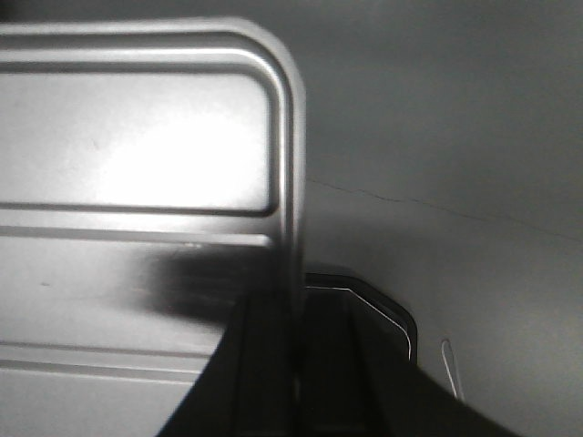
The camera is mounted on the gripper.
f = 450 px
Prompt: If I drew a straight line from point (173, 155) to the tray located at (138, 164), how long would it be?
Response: 0.4 inches

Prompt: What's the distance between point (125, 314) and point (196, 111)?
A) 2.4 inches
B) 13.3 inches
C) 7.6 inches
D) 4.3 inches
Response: A)

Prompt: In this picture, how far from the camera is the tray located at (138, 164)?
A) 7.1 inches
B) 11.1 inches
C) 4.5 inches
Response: C)

